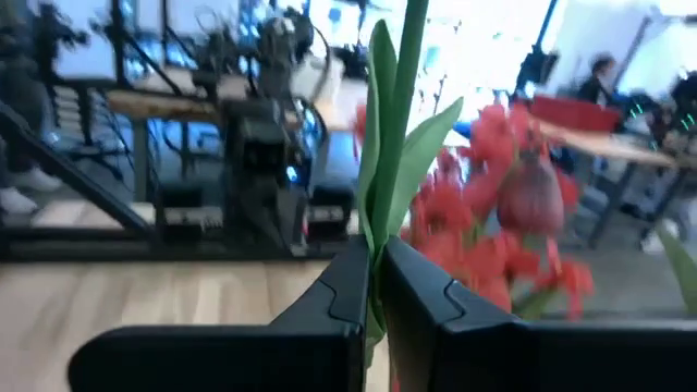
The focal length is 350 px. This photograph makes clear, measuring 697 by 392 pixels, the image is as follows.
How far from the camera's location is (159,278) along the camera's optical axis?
0.510 m

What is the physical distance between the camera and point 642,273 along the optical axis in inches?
101.03

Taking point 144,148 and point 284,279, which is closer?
point 284,279

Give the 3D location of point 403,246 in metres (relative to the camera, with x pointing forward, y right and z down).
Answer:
(0.095, 0.015, 0.014)

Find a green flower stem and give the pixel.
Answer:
(394, 121)

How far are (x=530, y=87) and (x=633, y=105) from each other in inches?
35.71

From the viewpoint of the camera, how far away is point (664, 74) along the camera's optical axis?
3108 mm

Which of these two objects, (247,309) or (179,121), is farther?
(179,121)

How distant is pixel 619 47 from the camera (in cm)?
323.9

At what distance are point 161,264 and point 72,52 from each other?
1.411 metres

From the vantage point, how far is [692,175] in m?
2.792

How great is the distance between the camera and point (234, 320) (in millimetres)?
465

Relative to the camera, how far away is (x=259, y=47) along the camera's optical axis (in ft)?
1.589

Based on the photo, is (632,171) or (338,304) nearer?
(338,304)

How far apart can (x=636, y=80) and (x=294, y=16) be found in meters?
3.941

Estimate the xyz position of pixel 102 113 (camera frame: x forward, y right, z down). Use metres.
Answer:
(1.448, -1.003, -0.327)

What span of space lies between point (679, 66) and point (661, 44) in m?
0.253

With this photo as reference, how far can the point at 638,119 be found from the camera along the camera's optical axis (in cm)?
291.8
